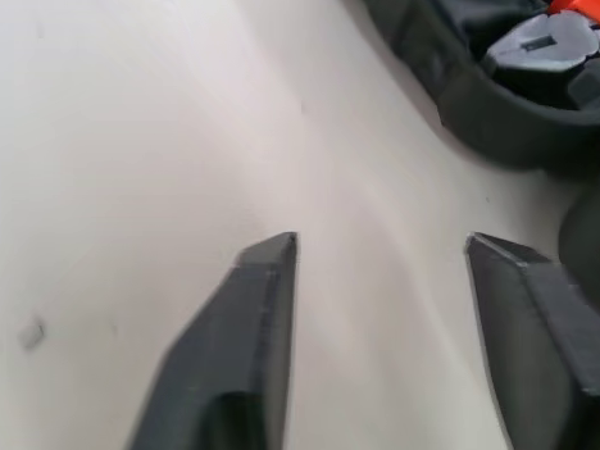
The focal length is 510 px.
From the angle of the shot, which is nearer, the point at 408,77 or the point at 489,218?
the point at 489,218

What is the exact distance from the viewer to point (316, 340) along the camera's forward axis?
0.369 ft

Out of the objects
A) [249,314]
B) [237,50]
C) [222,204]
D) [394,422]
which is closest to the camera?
[249,314]

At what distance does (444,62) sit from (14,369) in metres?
0.130

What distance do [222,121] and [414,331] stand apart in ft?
0.253

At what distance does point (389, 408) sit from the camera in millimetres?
107

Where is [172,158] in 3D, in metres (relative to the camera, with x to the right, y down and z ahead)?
(-0.033, -0.017, 0.135)

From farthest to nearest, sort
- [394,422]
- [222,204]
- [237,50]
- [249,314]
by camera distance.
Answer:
[237,50]
[222,204]
[394,422]
[249,314]

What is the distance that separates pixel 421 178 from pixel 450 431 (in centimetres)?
6.9

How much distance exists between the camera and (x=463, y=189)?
0.144m

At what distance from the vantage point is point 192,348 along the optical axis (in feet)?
0.238

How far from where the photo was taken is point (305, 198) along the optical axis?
0.134 metres

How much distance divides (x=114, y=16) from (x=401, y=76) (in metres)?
0.091

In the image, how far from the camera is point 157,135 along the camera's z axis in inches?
5.42

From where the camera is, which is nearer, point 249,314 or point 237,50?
point 249,314

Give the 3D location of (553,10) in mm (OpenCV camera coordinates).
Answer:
(87, -74, 165)

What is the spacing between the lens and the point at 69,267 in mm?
116

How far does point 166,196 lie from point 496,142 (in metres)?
0.093

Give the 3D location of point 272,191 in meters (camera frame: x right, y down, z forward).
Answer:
(-0.007, -0.009, 0.133)

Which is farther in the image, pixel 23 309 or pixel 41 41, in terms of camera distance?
pixel 41 41

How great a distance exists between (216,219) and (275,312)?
0.052m

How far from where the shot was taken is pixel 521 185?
14.9 centimetres

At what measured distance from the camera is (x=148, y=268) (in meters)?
0.118
